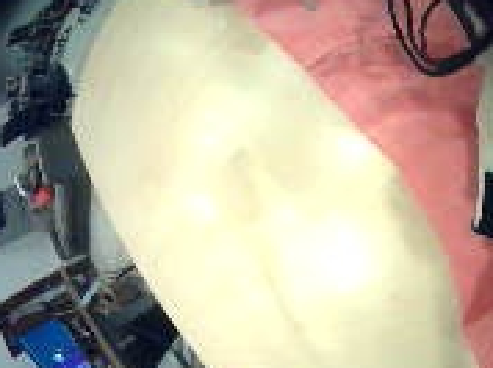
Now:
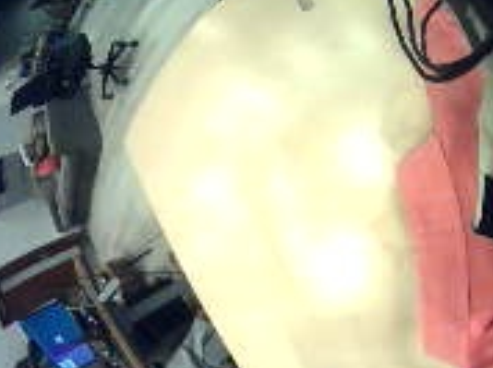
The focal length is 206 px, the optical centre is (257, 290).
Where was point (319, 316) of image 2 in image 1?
[208, 187]
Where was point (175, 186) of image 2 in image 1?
[96, 136]
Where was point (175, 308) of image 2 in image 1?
hidden
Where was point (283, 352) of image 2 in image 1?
[199, 278]
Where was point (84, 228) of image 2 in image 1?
[87, 254]
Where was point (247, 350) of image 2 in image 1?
[174, 296]
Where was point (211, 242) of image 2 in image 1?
[118, 168]
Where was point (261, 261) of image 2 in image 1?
[148, 156]
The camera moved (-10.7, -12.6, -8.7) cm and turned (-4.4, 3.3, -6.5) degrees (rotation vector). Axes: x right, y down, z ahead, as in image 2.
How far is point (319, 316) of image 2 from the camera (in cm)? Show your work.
In image 1: (208, 187)
Lens distortion: too large to triangulate
Depth: about 22.7 cm
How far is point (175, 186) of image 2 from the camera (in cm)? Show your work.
In image 1: (96, 136)
Lens distortion: too large to triangulate
Depth: about 26.4 cm
